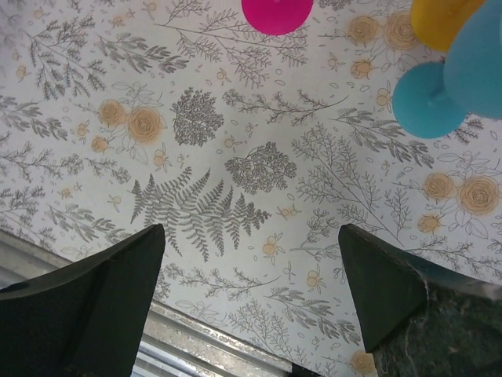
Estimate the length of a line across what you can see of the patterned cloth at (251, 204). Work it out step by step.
Real size ≈ 34.0 cm
Opposite edges: (251, 27), (251, 341)
Size in the image = 341 − 27 = 314 px
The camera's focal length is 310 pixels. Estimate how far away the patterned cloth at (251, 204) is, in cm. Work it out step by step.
Depth = focal length × real size / size in the image = 310 × 34.0 / 314 = 33.6 cm
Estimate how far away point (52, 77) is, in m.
0.348
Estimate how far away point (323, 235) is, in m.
0.326
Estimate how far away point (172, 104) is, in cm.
33.5
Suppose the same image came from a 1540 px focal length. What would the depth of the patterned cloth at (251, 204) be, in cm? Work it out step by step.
Depth = focal length × real size / size in the image = 1540 × 34.0 / 314 = 166.8 cm
